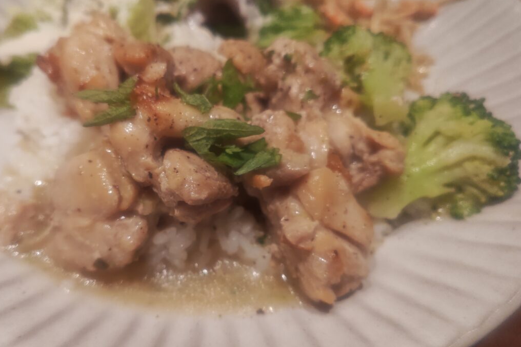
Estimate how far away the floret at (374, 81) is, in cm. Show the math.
Edge pixels: (337, 29), (404, 119)
Actual size ≈ 4.0 cm
Size in pixels = √((404 − 337)² + (119 − 29)²) = 112 px
Focal length ≈ 440 px
Distance = focal length × actual size ÷ size in pixels = 440 × 4.0 ÷ 112 = 15.7 cm
